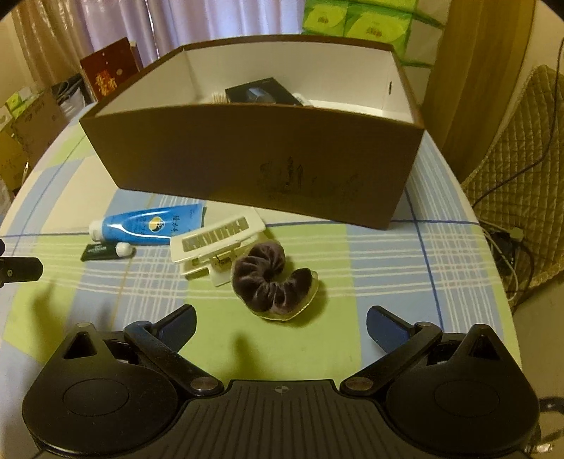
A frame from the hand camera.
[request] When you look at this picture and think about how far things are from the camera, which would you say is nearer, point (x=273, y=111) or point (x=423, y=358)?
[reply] Point (x=423, y=358)
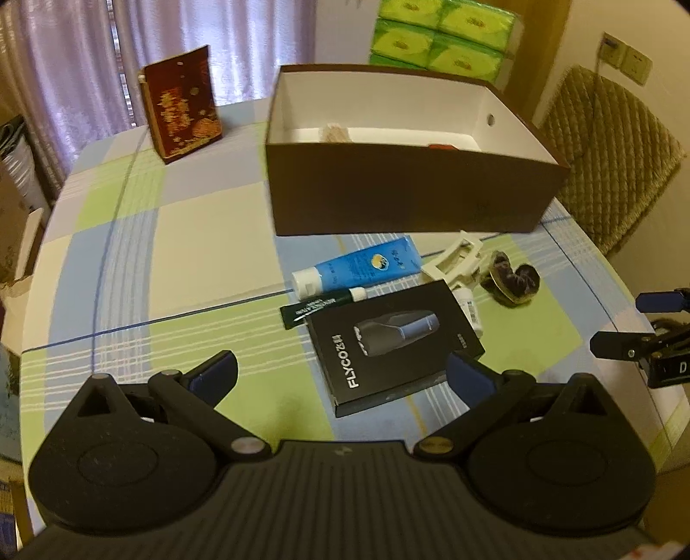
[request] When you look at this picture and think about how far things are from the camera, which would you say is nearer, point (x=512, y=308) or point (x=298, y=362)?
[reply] Point (x=298, y=362)
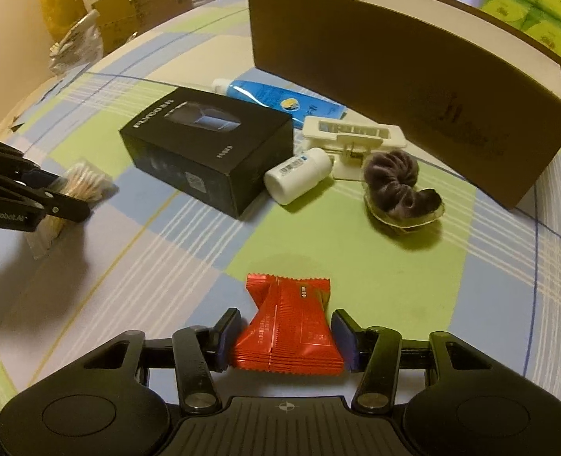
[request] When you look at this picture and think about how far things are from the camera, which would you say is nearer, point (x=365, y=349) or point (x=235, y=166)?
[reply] Point (x=365, y=349)
